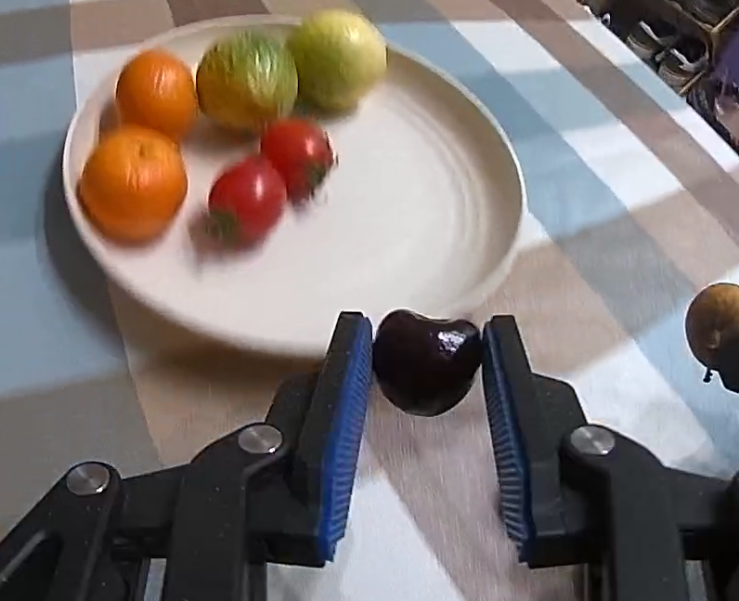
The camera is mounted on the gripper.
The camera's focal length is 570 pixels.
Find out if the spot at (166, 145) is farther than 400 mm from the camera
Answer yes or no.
no
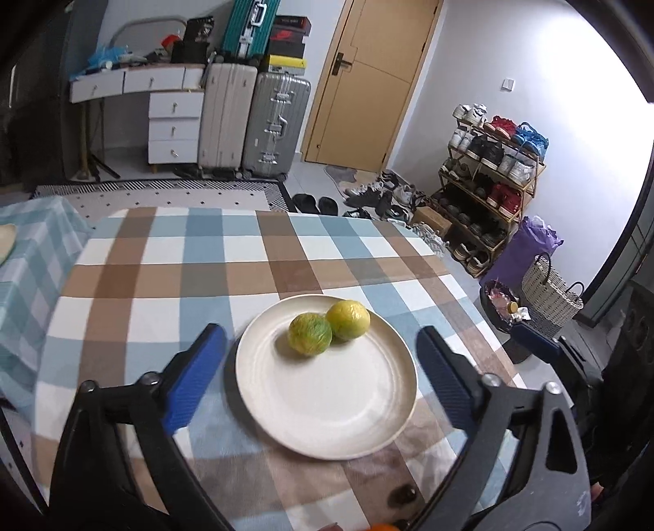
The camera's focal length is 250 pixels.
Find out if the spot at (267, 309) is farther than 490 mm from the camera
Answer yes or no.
no
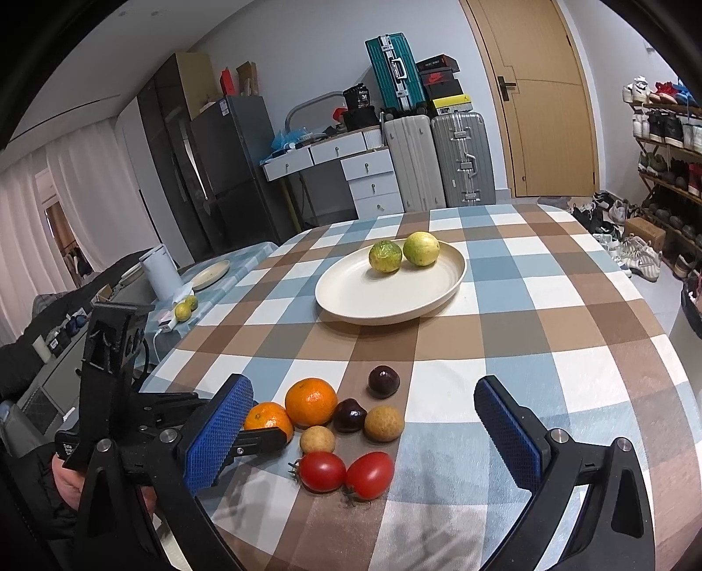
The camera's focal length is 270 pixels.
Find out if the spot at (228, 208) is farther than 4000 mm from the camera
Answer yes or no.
no
